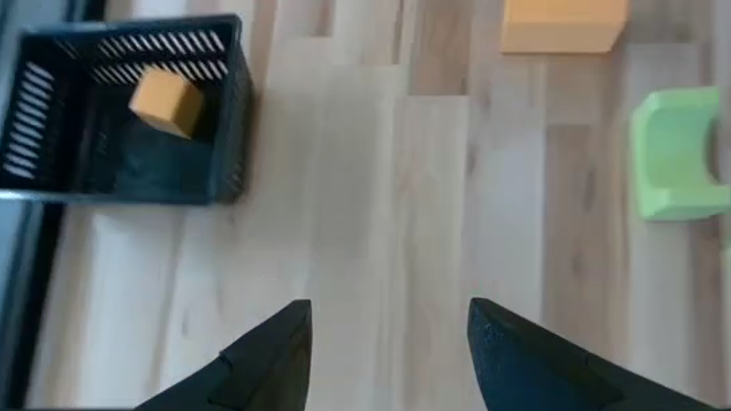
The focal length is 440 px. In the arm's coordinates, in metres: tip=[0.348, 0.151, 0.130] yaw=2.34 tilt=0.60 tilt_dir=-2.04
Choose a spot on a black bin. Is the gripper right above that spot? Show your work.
Black bin: at (112, 114)
Going straight down, the gripper lands at: (431, 331)
Gap right in the image ≈ -0.222 m
Gap up in the image ≈ 0.155 m
Image right, in the arm's axes = (cos(yaw), sin(yaw)) = (cos(2.34), sin(2.34)) = (-0.696, 0.718)
Image up, in the arm's axes = (-sin(yaw), cos(yaw)) = (-0.718, -0.696)
Move = gap right · image right + gap up · image up = -0.222 · (-0.696, 0.718) + 0.155 · (-0.718, -0.696) = (0.043, -0.267) m
Target = tip + move = (0.348, 0.151) + (0.043, -0.267) = (0.391, -0.116) m
Distance to move = √(0.043² + (-0.267)²) = 0.270 m
Lined up (within 0.02 m)? 0.270 ≥ 0.02, so no
